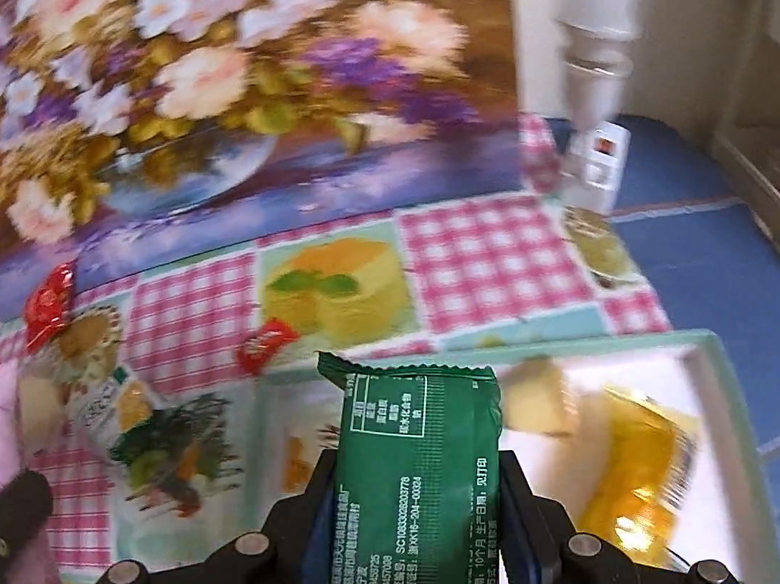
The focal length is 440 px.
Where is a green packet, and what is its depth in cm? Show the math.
Pixel: (418, 466)
Opposite edges: (336, 501), (497, 498)
Size in the image = √((497 - 336)² + (501 - 498)²) = 161 px
Real size ≈ 3.8 cm
Distance from the camera = focal length × real size / size in the image = 440 × 3.8 / 161 = 10.4 cm
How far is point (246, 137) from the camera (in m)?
0.298
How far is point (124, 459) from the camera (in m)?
0.251
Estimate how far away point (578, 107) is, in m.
0.210
